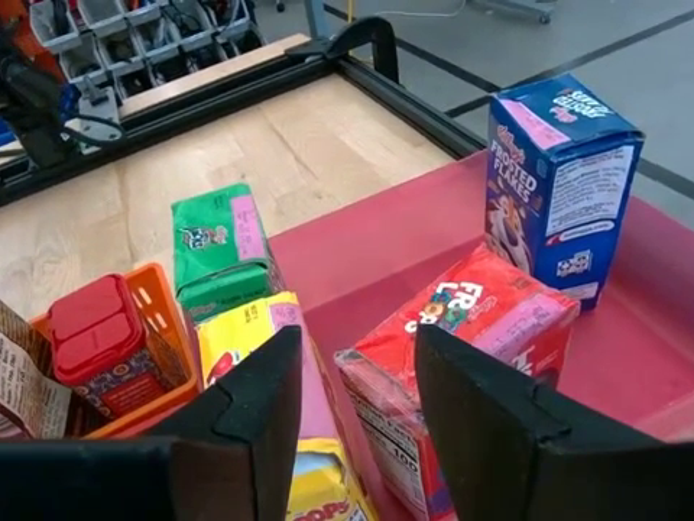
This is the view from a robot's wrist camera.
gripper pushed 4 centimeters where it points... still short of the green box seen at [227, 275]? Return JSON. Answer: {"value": true}
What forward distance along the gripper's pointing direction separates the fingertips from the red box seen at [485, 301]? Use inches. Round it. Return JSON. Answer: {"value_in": 2}
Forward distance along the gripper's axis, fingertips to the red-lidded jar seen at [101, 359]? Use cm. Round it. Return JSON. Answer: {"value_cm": 10}
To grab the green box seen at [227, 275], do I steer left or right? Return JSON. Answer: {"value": "left"}
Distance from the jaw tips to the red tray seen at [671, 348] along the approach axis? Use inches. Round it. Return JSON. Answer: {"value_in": 5}
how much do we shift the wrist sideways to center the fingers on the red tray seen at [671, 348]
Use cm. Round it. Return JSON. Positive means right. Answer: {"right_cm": 18}
